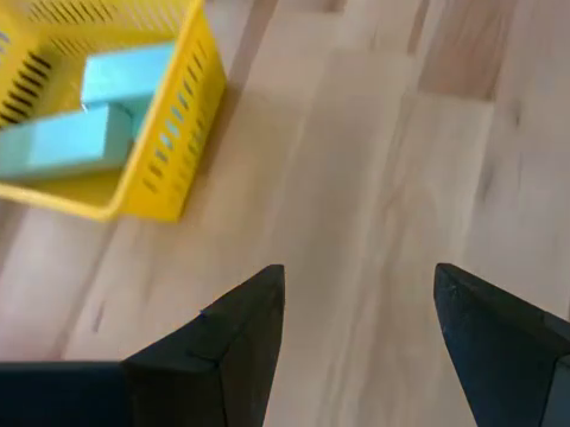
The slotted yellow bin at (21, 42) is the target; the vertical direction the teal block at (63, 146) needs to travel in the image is up.
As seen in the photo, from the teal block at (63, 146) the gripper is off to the right.
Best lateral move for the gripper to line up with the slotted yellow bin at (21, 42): left.
